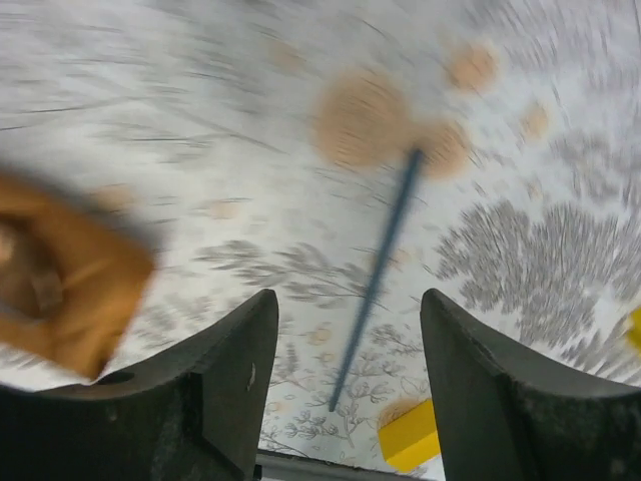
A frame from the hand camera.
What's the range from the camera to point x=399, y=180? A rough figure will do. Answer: 8 inches
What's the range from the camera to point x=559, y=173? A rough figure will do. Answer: 9 inches
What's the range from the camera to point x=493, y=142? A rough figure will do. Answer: 8 inches
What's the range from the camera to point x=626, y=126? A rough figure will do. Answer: 8 inches
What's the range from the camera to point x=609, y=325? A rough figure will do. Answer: 11 inches
